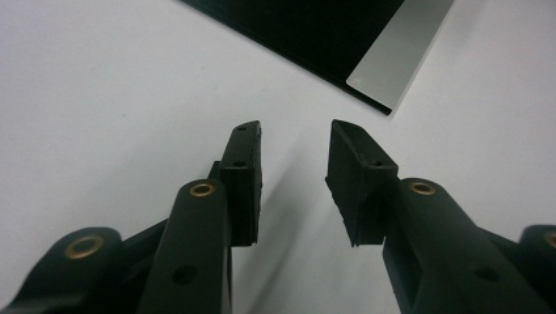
Q1. depth from camera for pixel (341, 93)
Use m.
A1. About 0.158 metres.

Q2. what is distance of pixel (466, 148) to the camera
Use m.
A2. Pixel (466, 148) sits about 0.151 metres away.

Q3. how far away is pixel (348, 138) from the camera in this shot
Use m.
A3. Looks like 0.094 metres.

